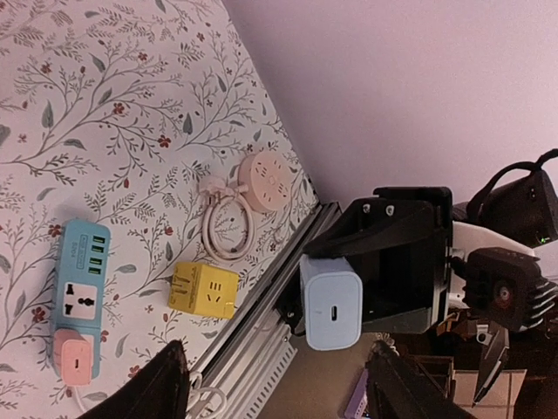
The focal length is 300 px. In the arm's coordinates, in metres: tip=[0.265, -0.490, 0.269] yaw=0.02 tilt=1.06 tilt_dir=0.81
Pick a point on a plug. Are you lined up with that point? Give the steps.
Plug: at (331, 301)
Spot straight below the gripper: (84, 294)
Gap right in the picture ≈ 0.045 m
Gap up in the picture ≈ 0.017 m (as if seen from straight overhead; perspective puts the point's pixel below the landing spot)
Picture right, in the arm's axes = (cos(yaw), sin(yaw)) = (cos(0.02), sin(0.02)) = (1.000, 0.020)
Picture up, in the arm's axes = (-sin(yaw), cos(yaw)) = (-0.020, 1.000)
Move = gap right × picture right + gap up × picture up = 0.045 × (1.000, 0.020) + 0.017 × (-0.020, 1.000) = (0.045, 0.018) m
Goal = tip + move = (0.265, -0.490) + (0.045, 0.018) = (0.310, -0.472) m
Length of the move = √(0.045² + 0.018²) = 0.048 m
Lined up (within 0.02 m)? 0.048 ≥ 0.02, so no
